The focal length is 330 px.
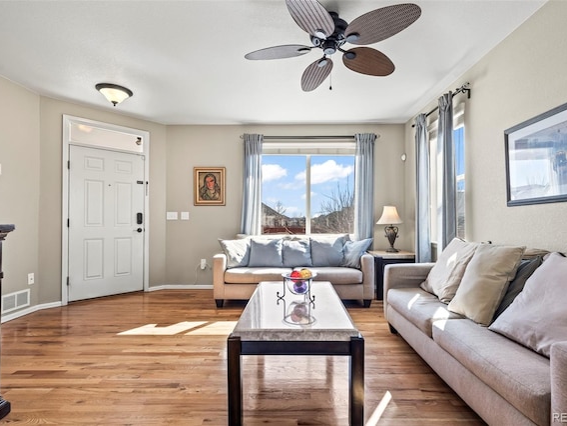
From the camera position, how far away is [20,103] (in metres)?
3.79

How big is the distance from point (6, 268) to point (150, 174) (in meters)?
2.06

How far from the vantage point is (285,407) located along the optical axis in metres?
1.84

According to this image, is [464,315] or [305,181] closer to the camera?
[464,315]

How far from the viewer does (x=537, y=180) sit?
7.32 ft

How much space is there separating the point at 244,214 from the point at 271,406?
10.8 ft

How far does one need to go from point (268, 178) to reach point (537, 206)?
11.8ft

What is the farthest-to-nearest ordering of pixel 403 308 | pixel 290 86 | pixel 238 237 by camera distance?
pixel 238 237
pixel 290 86
pixel 403 308

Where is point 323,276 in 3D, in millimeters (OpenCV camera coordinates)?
(484, 753, 3891)

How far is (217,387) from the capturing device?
2.09m

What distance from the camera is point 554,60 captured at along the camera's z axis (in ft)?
6.79

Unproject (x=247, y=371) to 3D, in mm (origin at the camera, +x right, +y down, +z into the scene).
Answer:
(-250, 1093, 2285)

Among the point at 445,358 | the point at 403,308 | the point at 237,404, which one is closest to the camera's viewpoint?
the point at 237,404

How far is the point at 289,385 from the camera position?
2.08 m

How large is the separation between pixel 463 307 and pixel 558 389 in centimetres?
97

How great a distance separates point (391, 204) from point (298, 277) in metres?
3.29

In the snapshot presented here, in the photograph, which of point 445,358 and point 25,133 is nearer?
point 445,358

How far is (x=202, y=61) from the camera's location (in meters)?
3.07

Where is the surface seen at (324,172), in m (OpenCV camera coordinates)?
(0.65, -0.63, 5.11)

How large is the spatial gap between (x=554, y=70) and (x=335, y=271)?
2743 millimetres

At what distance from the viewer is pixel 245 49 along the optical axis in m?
2.84

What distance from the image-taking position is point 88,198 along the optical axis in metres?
4.44

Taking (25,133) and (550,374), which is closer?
(550,374)
